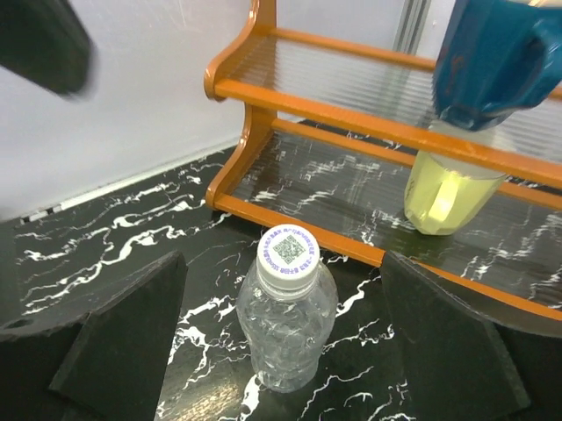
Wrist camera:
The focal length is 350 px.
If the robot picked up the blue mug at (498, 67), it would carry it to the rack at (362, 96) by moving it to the left in the frame.
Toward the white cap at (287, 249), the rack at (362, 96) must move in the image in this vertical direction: down.
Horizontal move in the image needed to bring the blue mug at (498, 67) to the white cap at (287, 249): left.
